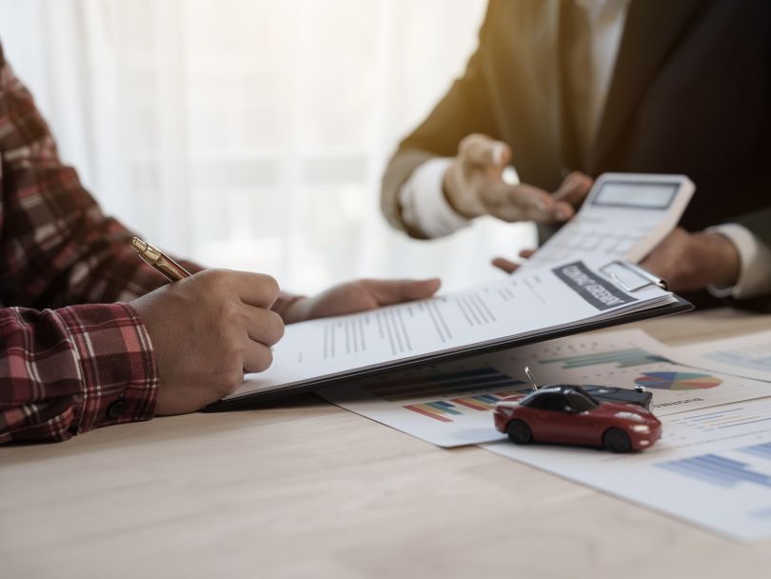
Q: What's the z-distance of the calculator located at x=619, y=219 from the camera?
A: Depth: 1.018 m.
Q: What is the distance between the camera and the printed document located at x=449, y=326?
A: Roughly 0.803 m.
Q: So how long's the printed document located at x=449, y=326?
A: It measures roughly 0.285 m.
